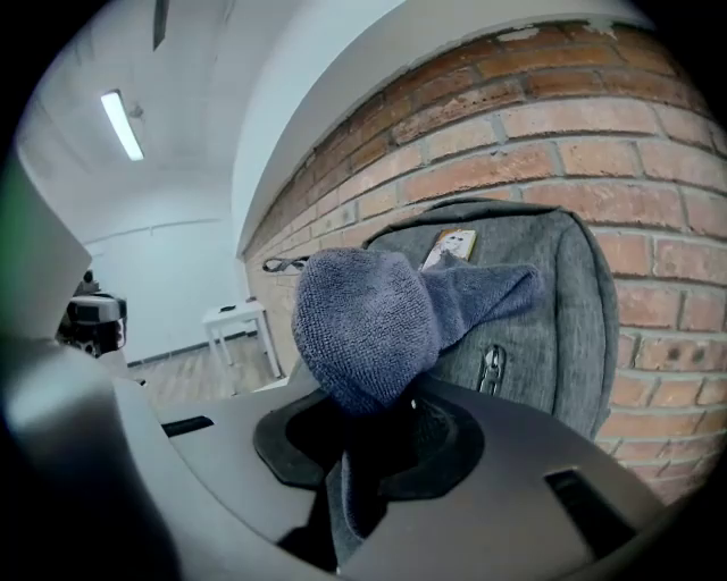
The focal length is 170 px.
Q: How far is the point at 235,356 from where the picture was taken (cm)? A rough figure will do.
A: 197 cm
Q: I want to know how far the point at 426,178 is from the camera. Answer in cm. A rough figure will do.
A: 24 cm
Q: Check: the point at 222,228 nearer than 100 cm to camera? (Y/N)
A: N
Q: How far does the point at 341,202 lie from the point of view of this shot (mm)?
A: 403 mm
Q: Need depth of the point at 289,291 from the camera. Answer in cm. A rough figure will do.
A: 81 cm
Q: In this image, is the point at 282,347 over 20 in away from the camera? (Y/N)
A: Y
